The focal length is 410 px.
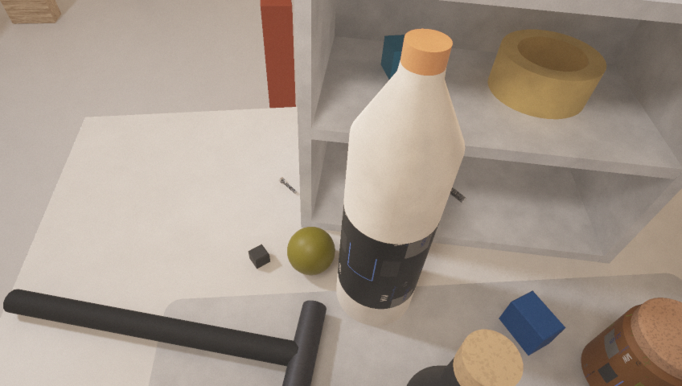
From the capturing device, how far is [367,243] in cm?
35.2

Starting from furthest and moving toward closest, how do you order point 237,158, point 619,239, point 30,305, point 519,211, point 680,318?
point 237,158, point 519,211, point 619,239, point 30,305, point 680,318

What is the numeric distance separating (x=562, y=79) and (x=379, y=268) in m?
0.270

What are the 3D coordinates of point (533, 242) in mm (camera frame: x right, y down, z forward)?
(248, 64, 529)

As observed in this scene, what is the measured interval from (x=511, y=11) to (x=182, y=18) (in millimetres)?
2481

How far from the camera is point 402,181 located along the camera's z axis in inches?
11.32

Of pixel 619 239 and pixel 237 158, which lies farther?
pixel 237 158

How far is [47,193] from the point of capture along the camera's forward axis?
1.533 meters

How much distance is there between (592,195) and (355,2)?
16.06 inches

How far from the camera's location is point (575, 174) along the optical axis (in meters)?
0.610

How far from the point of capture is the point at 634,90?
0.498 m

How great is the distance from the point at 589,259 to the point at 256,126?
1.704 ft

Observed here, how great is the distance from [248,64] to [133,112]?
25.37 inches

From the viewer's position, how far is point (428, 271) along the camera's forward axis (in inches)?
20.00

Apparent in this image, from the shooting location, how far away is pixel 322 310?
1.446 ft

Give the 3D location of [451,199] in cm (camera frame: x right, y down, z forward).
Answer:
(15.4, 0.8, 57.3)

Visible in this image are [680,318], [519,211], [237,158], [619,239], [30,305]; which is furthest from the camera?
[237,158]

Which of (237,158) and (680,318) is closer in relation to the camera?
(680,318)

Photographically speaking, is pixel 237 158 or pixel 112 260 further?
pixel 237 158

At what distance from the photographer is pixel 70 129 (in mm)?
1779

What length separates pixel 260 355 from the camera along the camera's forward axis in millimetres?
407

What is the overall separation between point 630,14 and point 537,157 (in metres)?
0.147

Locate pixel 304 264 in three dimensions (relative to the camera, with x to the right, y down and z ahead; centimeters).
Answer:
(-4.1, 7.9, 46.0)
